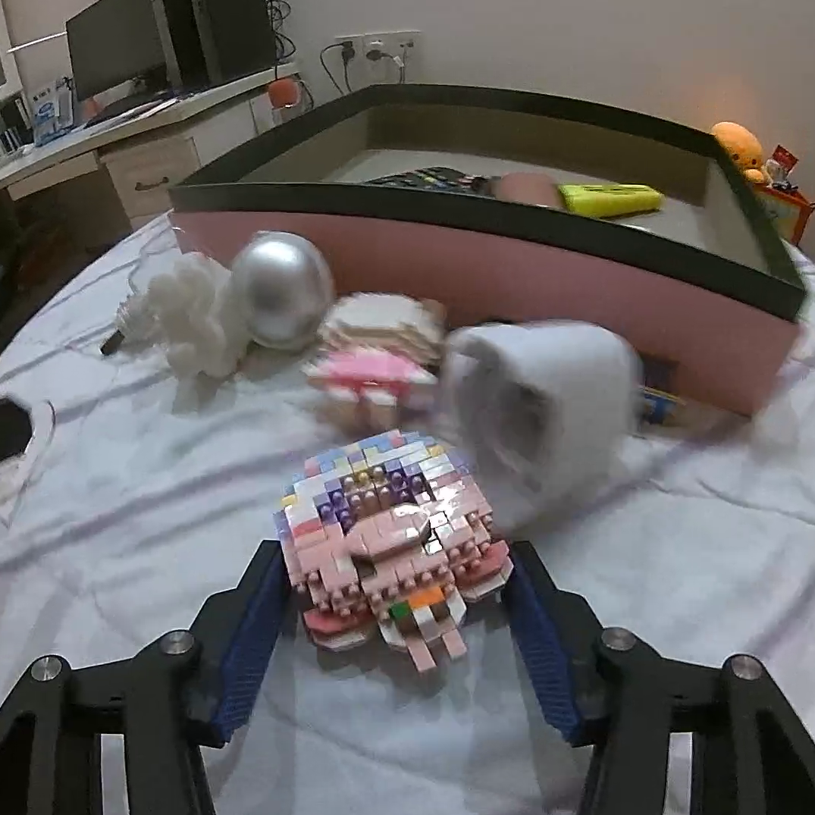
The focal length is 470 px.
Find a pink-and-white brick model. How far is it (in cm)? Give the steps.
Position in the image: (387, 529)
Endpoints: (296, 590), (492, 520)
Size in pixels = sqrt((492 - 296)^2 + (590 - 520)^2) = 208 px
Real size ≈ 4.7 cm
Depth = focal length * real size / size in pixels = 470 * 4.7 / 208 = 10.6 cm
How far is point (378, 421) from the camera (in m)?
0.151
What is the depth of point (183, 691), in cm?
6.4
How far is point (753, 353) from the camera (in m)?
0.126
